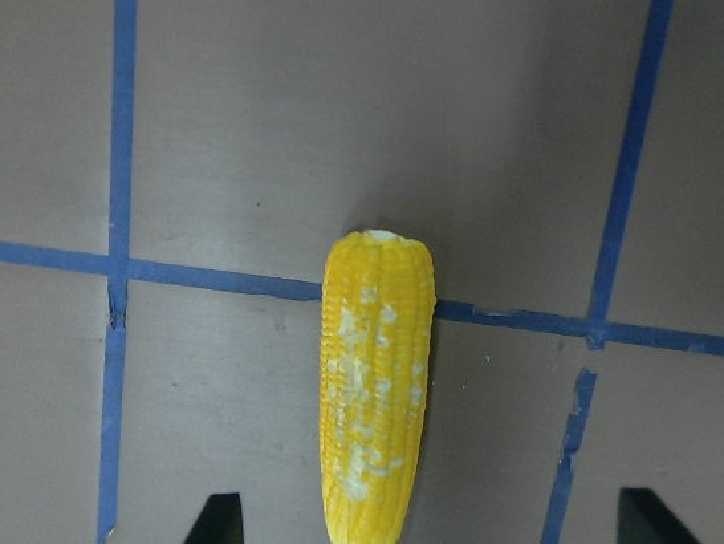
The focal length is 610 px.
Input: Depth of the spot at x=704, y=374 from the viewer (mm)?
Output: 310 millimetres
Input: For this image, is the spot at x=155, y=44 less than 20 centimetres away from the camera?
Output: no
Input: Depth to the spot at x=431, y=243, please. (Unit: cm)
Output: 29.9 centimetres
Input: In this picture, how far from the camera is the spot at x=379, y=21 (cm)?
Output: 27.8 centimetres
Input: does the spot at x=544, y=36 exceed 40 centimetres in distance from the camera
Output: no
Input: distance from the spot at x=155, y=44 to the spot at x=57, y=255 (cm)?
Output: 11.2 centimetres
